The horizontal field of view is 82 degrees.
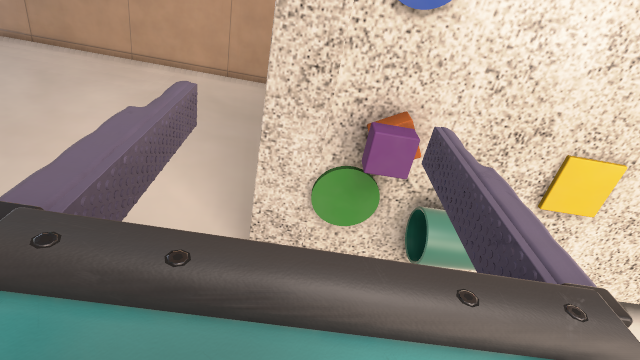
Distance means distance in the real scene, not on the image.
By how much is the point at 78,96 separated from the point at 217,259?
3.607 feet

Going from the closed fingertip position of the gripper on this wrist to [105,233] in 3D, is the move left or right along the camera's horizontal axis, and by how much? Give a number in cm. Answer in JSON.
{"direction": "left", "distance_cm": 4.0}

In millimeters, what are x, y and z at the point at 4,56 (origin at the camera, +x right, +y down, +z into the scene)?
(-937, -367, 1105)

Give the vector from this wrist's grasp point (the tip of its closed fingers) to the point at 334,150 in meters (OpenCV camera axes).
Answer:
(0.020, -0.006, 0.256)

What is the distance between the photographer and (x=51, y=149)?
28.76 inches

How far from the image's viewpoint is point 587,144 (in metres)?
0.459

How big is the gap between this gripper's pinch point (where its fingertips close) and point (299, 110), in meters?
0.236

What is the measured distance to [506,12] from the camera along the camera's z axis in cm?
38.3

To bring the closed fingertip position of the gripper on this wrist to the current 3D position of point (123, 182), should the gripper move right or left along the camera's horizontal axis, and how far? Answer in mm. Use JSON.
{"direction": "left", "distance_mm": 63}

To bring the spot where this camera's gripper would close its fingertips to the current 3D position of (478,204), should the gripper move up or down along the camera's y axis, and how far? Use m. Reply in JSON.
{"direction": "down", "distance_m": 0.040}

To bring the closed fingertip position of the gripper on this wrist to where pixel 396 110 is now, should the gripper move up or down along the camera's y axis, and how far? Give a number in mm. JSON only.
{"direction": "up", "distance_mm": 51}

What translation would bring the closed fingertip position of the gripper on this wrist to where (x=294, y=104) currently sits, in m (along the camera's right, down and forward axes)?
(-0.027, -0.058, 0.226)

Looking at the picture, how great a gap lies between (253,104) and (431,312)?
1.125 meters

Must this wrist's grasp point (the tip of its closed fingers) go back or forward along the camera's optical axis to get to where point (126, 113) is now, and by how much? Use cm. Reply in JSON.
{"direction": "back", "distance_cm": 6.0}

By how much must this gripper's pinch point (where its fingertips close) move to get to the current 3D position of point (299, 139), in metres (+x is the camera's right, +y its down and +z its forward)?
(-0.023, -0.019, 0.248)

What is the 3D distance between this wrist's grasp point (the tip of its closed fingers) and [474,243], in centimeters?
10.3

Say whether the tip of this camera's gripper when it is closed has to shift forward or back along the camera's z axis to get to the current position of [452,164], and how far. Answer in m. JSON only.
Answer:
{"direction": "back", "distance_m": 0.031}

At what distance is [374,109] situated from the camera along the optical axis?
0.435m

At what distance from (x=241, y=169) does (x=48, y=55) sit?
876mm

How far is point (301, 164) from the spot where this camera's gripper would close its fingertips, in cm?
26.7
